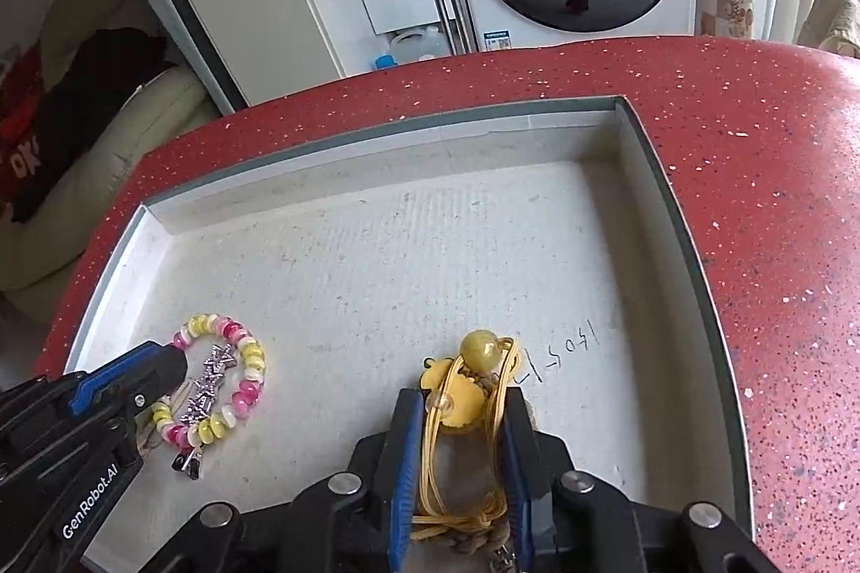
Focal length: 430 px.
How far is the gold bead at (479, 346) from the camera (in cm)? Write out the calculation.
Physical span: about 1.4 cm
Edge pixels: (473, 332), (490, 371)
Span in pixels = sqrt((490 - 473)^2 + (371 - 332)^2) = 43 px
Depth = focal length * physical span / span in pixels = 430 * 1.4 / 43 = 14.0 cm
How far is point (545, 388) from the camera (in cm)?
13.8
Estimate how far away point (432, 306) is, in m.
0.165
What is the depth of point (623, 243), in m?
0.161
